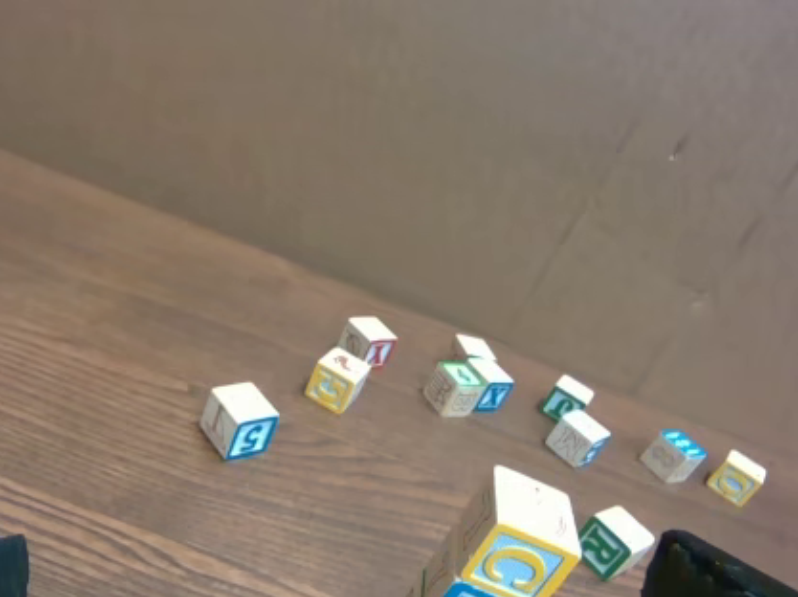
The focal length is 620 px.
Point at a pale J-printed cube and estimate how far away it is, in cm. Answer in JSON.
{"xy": [240, 420], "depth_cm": 33.9}
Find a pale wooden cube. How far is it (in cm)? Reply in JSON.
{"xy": [580, 437], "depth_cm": 47.1}
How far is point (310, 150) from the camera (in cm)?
59.4
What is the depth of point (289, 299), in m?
0.551
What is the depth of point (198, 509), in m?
0.316
